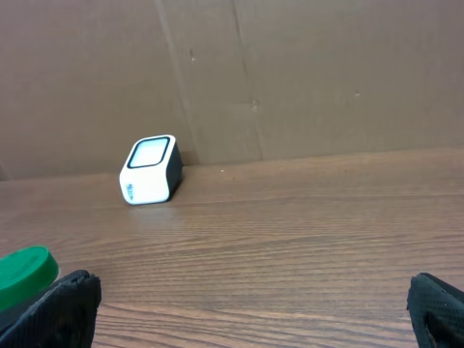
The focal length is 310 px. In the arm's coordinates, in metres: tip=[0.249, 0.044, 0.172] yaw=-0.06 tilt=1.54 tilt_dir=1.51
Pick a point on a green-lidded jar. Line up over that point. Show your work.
Green-lidded jar: at (21, 275)
Going straight down, the gripper lands: below the picture
Gap right in the picture ~ -0.251 m
Gap up in the picture ~ 0.152 m
Picture right, in the arm's axes = (cos(yaw), sin(yaw)) = (cos(-0.06), sin(-0.06)) = (0.998, -0.060)
Picture up, in the arm's axes = (-sin(yaw), cos(yaw)) = (0.060, 0.998)
Move = gap right * picture right + gap up * picture up = -0.251 * (0.998, -0.060) + 0.152 * (0.060, 0.998) = (-0.241, 0.167) m
Goal = tip + move = (0.249, 0.044) + (-0.241, 0.167) = (0.008, 0.211) m
Distance to move = sqrt((-0.241)**2 + 0.167**2) = 0.293 m
Lined up before moving (within 0.02 m)? 0.293 >= 0.02, so no
